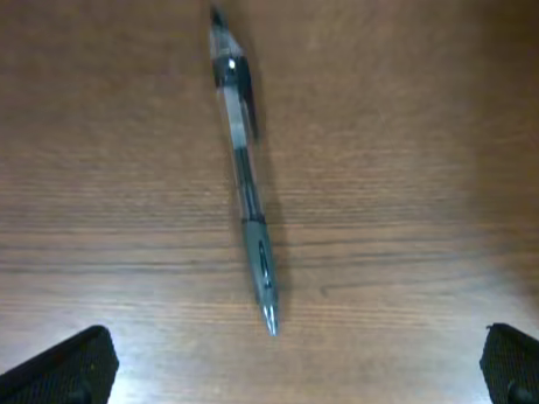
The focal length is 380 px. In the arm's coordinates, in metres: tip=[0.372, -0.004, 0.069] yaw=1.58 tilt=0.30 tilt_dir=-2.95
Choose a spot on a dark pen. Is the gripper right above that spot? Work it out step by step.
Dark pen: pixel (231, 74)
Where the gripper would land: (312, 254)
Error right in the picture ~ -0.034 m
Error up in the picture ~ 0.079 m
Picture right, in the arm's axes = (cos(yaw), sin(yaw)) = (cos(1.58), sin(1.58)) = (-0.009, 1.000)
Picture up, in the arm's axes = (-sin(yaw), cos(yaw)) = (-1.000, -0.009)
Move = error right * picture right + error up * picture up = -0.034 * (-0.009, 1.000) + 0.079 * (-1.000, -0.009) = (-0.079, -0.035) m
New position = tip + move = (0.372, -0.004) + (-0.079, -0.035) = (0.293, -0.039) m
Length of the move = sqrt((-0.079)**2 + (-0.035)**2) = 0.086 m
Lined up (within 0.02 m)? 0.086 >= 0.02, so no
